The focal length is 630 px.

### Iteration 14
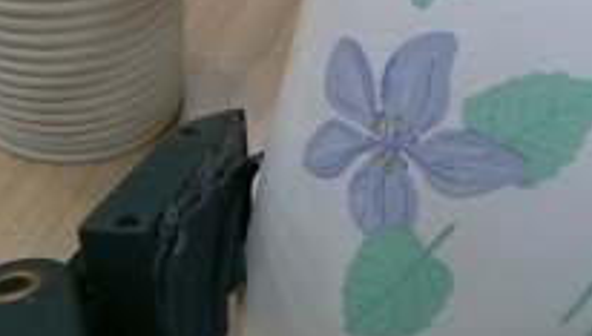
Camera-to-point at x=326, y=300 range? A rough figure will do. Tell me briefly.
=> Approximately 8 cm.

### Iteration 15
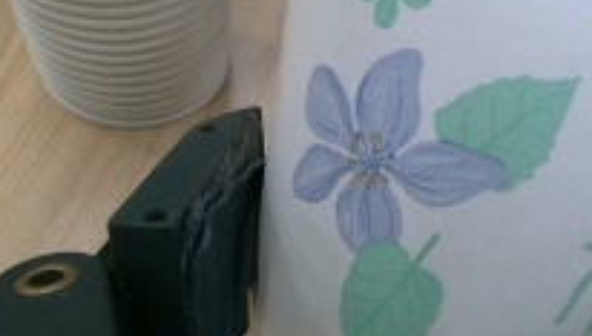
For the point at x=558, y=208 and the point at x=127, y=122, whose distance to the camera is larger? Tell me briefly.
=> The point at x=127, y=122 is more distant.

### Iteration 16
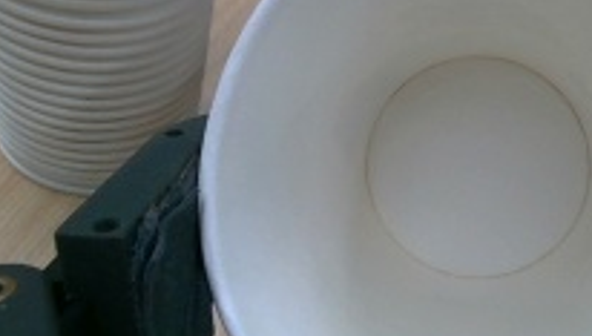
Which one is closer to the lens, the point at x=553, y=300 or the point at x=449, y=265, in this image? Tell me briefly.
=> The point at x=553, y=300 sits closer.
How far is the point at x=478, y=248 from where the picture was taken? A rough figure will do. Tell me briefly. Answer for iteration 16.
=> The point at x=478, y=248 sits about 13 cm away.

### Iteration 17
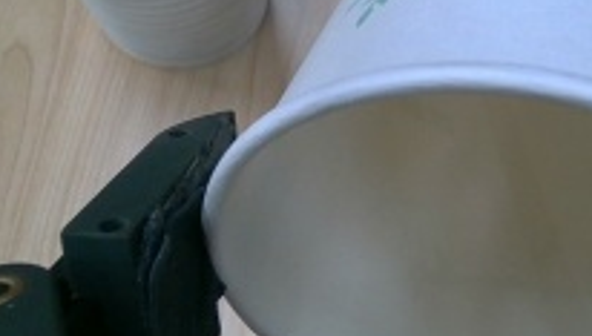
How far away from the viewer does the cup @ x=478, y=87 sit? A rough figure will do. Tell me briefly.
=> Depth: 5 cm.
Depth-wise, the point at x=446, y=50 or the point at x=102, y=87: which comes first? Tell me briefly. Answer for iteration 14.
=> The point at x=446, y=50, by the look of it.
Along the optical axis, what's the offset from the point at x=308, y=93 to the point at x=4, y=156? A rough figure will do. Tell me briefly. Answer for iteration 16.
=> 14 cm behind.
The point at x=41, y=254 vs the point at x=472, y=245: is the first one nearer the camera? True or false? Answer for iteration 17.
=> false
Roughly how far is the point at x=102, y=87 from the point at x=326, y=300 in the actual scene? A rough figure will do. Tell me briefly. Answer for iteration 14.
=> They're about 14 cm apart.
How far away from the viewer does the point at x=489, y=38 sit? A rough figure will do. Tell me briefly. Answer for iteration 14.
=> About 6 cm from the camera.
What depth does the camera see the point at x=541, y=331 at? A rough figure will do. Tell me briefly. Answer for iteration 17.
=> Its depth is about 9 cm.
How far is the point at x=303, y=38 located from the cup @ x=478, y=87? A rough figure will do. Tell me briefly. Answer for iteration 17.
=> approx 22 cm
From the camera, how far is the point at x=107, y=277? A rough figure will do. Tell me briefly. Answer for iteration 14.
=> 7 cm or so.
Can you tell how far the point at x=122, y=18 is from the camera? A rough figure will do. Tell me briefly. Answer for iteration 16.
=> I'd estimate 18 cm.
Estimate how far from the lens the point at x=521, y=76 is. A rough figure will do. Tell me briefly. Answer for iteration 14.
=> Roughly 6 cm from the viewpoint.
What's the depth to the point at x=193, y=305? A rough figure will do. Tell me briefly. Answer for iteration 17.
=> Maybe 8 cm.
